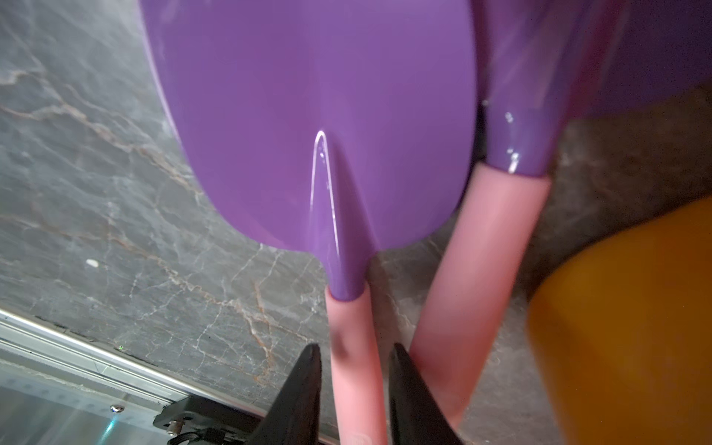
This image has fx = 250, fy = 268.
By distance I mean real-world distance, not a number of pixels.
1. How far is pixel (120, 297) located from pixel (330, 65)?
0.145 metres
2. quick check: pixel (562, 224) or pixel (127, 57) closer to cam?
Pixel (127, 57)
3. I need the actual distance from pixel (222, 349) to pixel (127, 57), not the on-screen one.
0.142 metres
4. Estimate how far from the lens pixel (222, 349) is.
0.149 metres
